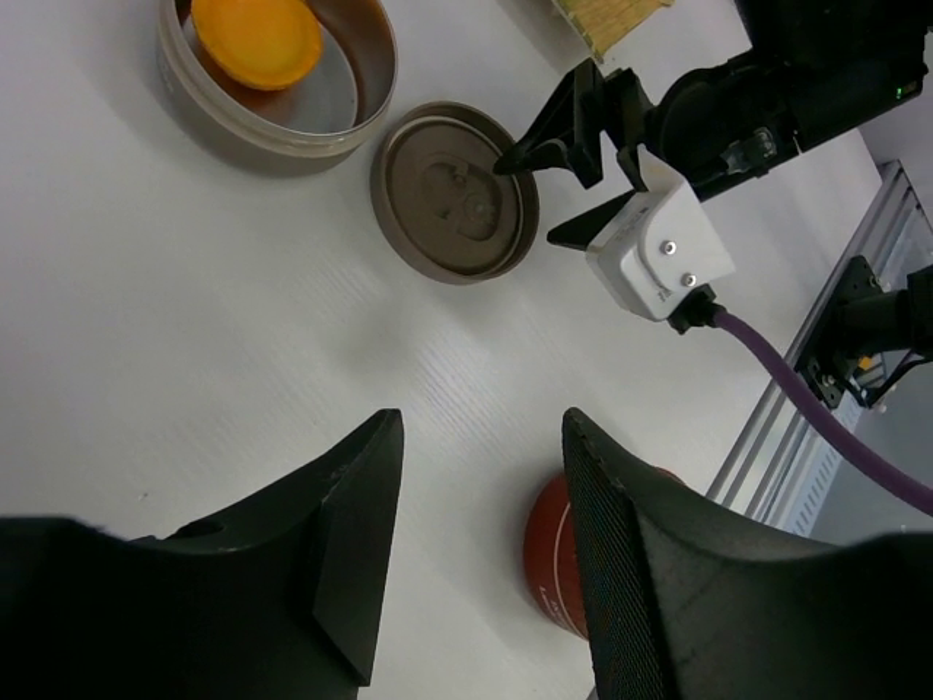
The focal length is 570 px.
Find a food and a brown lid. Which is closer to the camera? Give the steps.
Food: pixel (267, 44), depth: about 29.1 cm
Brown lid: pixel (461, 222), depth: about 37.3 cm
Compare the depths: 29.1 < 37.3
Answer: food
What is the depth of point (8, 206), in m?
0.25
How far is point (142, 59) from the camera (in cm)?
28.5
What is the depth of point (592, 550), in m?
0.11
